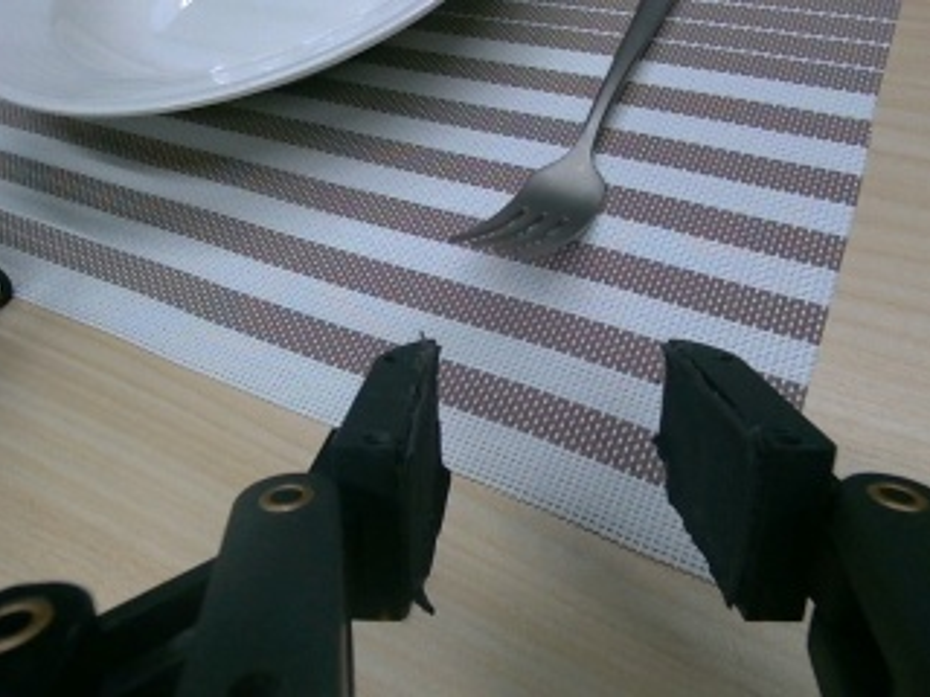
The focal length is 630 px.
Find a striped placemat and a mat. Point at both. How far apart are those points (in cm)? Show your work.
Striped placemat: pixel (318, 233), depth: about 18.7 cm
Mat: pixel (696, 204), depth: about 17.2 cm
Difference in the image plane: about 10.7 cm
Depth difference = 18.7 - 17.2 = 1.5 cm
Straight-line distance = sqrt(difference in the image plane^2 + depth difference^2) = sqrt(10.7^2 + 1.5^2) = 10.8 cm
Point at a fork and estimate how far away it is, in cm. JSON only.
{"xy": [579, 161], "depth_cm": 18.3}
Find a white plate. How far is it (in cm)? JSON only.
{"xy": [158, 59], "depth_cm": 23.3}
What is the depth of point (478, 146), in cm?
19.7
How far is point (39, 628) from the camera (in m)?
0.053
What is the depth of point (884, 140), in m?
0.175
